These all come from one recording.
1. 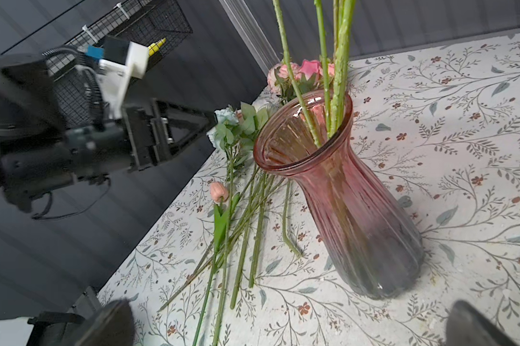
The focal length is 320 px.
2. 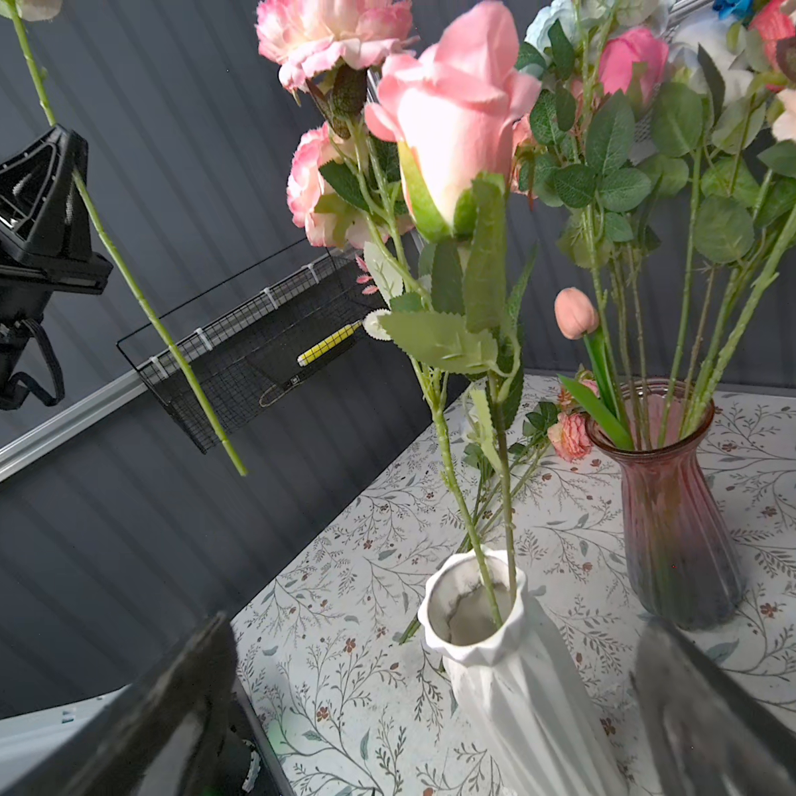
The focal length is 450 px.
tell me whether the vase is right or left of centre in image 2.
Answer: Right.
